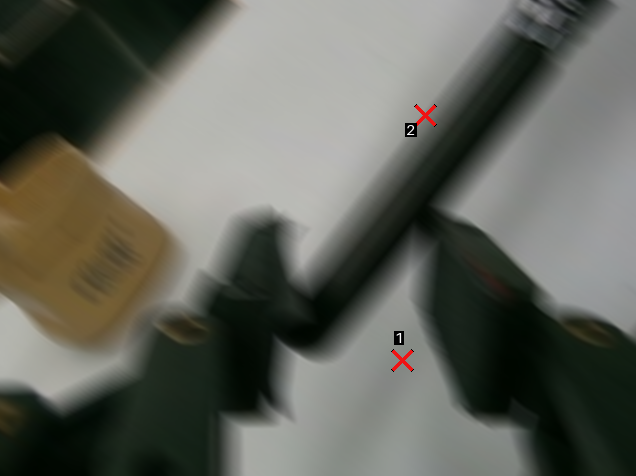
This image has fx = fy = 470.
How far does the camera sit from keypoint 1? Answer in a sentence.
From the viewpoint of this photo, keypoint 1 is 0.15 metres away.
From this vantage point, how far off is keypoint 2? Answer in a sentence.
The camera sees keypoint 2 at a depth of 0.23 metres.
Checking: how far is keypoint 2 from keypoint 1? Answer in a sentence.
The distance of keypoint 2 from keypoint 1 is about 0.13 metres.
